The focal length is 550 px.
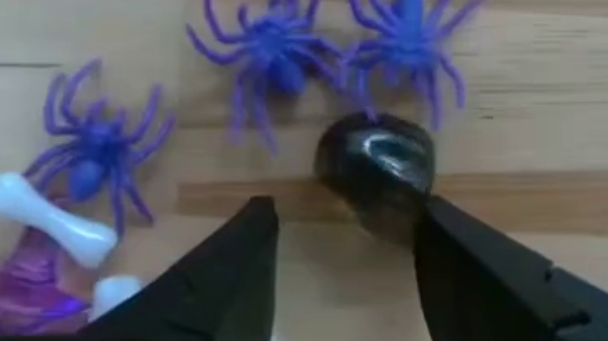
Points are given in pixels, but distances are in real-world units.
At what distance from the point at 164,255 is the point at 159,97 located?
32 millimetres

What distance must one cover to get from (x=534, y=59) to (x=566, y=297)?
0.172 ft

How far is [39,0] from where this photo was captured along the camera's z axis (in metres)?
0.097

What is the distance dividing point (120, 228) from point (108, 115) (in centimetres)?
2.2

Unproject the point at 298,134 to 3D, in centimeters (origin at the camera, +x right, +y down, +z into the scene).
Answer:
(-0.1, -0.7, 10.5)

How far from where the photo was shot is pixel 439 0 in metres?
0.100

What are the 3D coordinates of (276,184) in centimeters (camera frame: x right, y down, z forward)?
(-0.5, 0.3, 10.7)

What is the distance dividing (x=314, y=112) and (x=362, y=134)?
10 mm

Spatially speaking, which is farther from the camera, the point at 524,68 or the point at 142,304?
the point at 524,68

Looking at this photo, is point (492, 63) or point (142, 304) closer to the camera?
point (142, 304)

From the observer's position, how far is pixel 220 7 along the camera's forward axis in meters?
0.099

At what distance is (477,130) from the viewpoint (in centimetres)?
10.6

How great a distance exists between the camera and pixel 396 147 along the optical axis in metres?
0.101

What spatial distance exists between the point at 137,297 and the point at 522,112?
78 millimetres

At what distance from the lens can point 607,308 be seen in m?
0.065

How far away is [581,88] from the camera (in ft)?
0.343

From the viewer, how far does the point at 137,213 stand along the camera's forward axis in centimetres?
10.7

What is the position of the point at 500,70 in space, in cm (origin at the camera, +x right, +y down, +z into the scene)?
(3.7, -1.9, 10.3)

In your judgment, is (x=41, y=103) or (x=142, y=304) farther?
(x=41, y=103)

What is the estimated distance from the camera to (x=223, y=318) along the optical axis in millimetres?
63

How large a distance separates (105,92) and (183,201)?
0.026 metres
